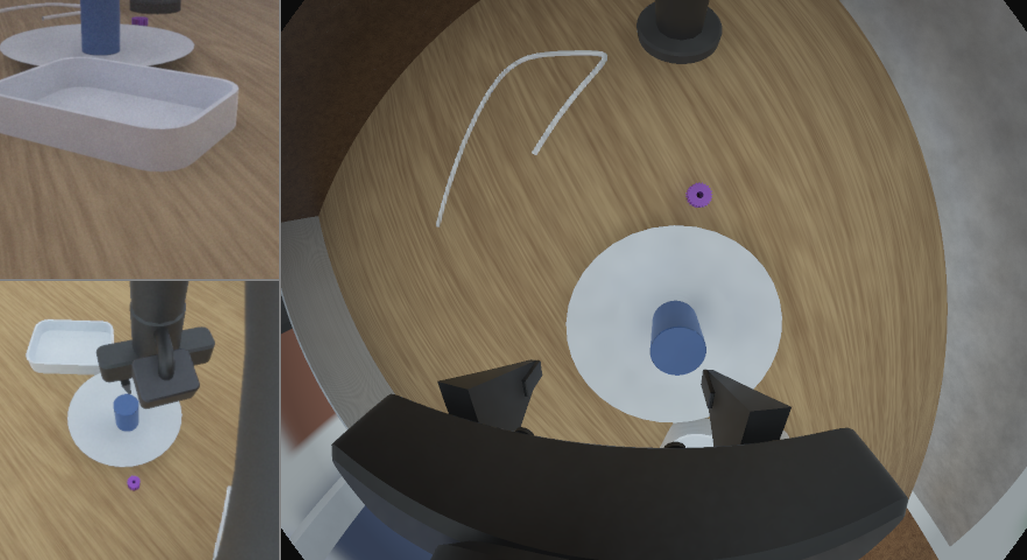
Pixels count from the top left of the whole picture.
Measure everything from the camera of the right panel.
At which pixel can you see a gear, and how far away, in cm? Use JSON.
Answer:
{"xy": [695, 200], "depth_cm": 24.6}

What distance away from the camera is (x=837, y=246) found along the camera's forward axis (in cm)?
27.3

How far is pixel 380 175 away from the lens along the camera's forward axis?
258mm

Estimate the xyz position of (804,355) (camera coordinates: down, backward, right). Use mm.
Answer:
(95, -307, 190)

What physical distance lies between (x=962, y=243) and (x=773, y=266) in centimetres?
40.9

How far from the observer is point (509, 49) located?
0.222 meters

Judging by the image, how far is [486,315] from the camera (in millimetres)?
304

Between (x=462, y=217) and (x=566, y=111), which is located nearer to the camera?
(x=566, y=111)

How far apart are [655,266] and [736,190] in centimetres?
11.2

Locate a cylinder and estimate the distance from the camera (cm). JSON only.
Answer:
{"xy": [676, 339], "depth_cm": 22.5}

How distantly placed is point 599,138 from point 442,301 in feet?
0.966

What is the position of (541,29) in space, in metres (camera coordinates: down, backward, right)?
(-0.297, -0.216, -0.133)

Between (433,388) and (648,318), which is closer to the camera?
(648,318)

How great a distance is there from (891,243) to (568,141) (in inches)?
16.06

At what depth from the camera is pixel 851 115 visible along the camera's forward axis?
0.761 feet

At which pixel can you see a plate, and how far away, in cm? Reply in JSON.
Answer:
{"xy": [653, 281], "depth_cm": 28.4}

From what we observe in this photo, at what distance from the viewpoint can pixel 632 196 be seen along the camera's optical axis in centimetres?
26.7

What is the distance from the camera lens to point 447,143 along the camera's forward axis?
0.251m

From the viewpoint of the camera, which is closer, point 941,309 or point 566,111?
point 566,111

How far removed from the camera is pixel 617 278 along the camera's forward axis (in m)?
0.277
